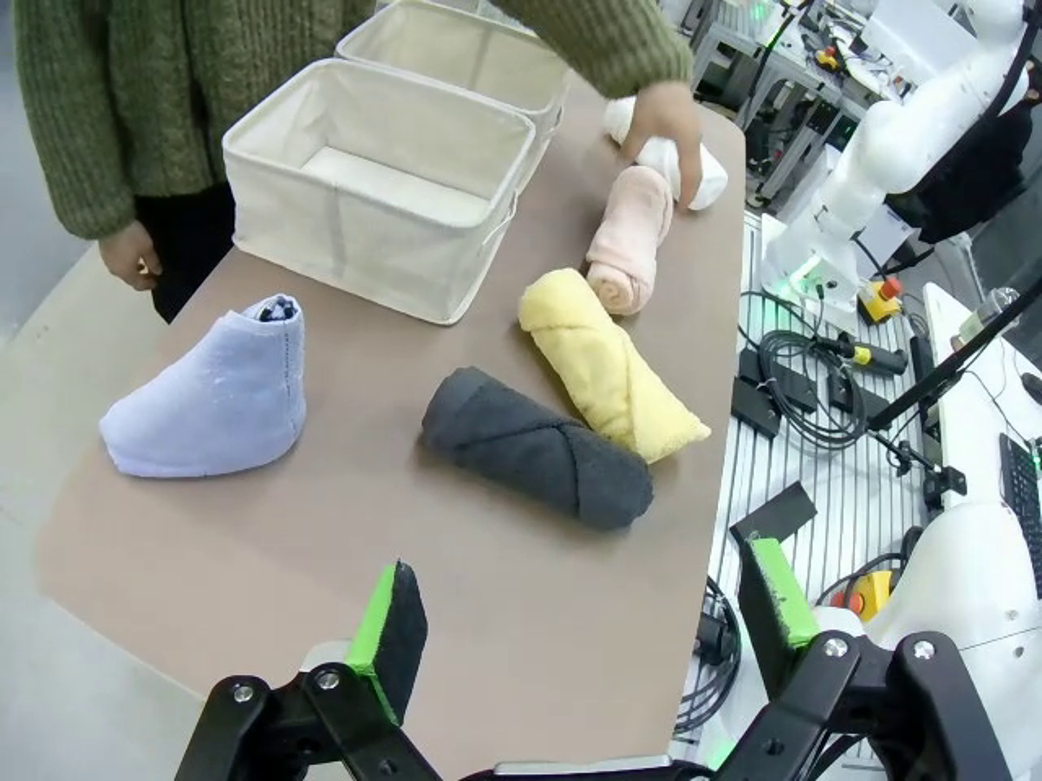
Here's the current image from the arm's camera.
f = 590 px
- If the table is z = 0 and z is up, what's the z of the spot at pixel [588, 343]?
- About 0.074 m.
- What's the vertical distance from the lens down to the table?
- About 0.498 m.
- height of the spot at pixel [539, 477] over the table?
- About 0.059 m.
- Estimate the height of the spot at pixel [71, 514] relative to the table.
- About 0.000 m.
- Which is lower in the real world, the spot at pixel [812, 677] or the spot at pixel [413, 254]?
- The spot at pixel [413, 254].
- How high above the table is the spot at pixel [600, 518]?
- About 0.051 m.
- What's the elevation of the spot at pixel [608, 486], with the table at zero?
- About 0.072 m.
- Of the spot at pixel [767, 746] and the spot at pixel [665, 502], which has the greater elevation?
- The spot at pixel [767, 746].
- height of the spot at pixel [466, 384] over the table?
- About 0.077 m.
